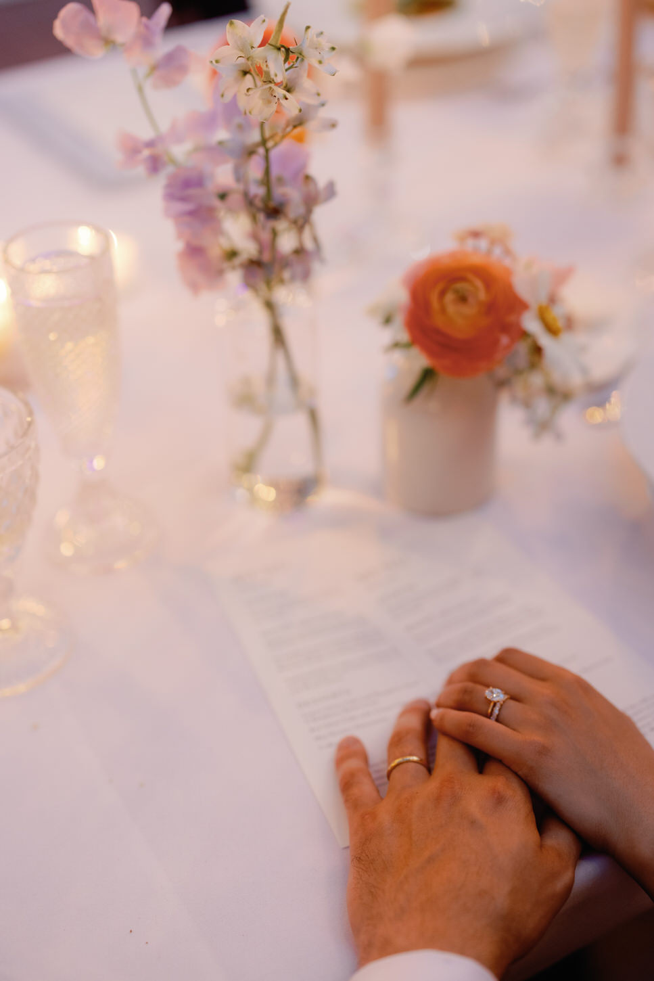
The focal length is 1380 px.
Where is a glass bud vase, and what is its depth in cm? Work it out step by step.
Location: (270, 396)
Edges: (265, 295), (278, 509)
Size in the image = sqrt((278 - 265)^2 + (509 - 295)^2) = 214 px
True size ≈ 13.7 cm
Depth = focal length * true size / size in the image = 1380 * 13.7 / 214 = 88.3 cm
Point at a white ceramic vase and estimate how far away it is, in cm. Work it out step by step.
Location: (437, 442)
Edges: (412, 357), (445, 514)
Size in the image = sqrt((445 - 412)^2 + (514 - 357)^2) = 160 px
True size ≈ 10.0 cm
Depth = focal length * true size / size in the image = 1380 * 10.0 / 160 = 86.2 cm
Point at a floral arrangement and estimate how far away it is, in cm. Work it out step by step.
Location: (488, 322)
Edges: (404, 277), (582, 377)
Size in the image = sqrt((582 - 404)^2 + (377 - 277)^2) = 204 px
True size ≈ 11.7 cm
Depth = focal length * true size / size in the image = 1380 * 11.7 / 204 = 79.1 cm
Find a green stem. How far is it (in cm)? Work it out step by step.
Location: (296, 381)
Edges: (267, 298), (322, 467)
Size in the image = sqrt((322 - 267)^2 + (467 - 298)^2) = 178 px
True size ≈ 11.0 cm
Depth = focal length * true size / size in the image = 1380 * 11.0 / 178 = 85.3 cm
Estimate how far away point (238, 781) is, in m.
0.735
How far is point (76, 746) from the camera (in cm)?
75.4
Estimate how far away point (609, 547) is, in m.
0.860
